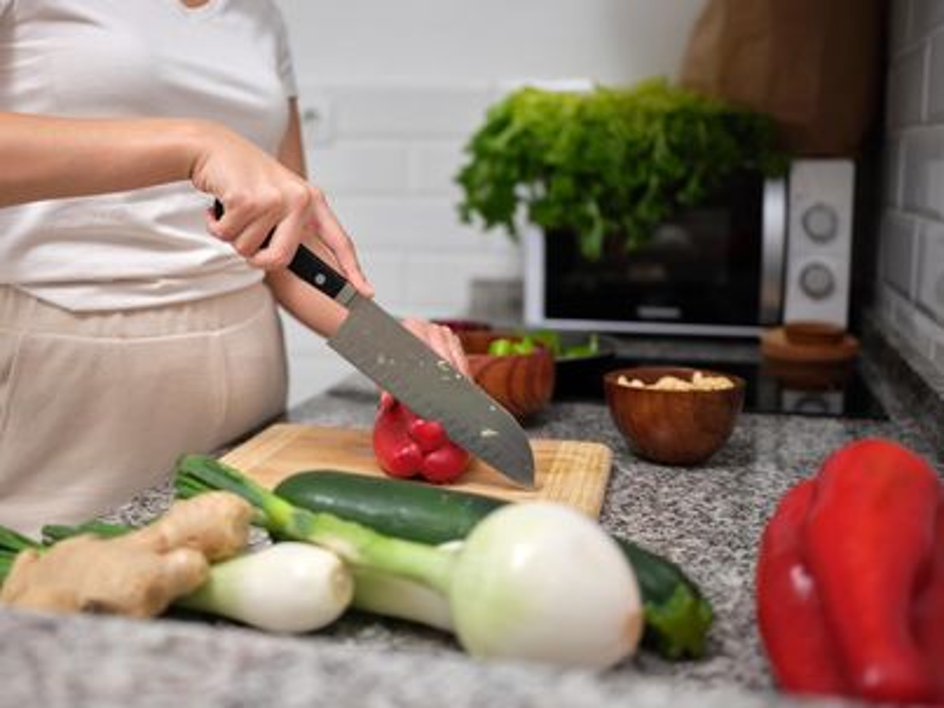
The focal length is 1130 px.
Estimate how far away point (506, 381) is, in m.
1.139
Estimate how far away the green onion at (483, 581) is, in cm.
53.5
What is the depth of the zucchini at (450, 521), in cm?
67.6
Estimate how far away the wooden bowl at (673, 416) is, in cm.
99.6
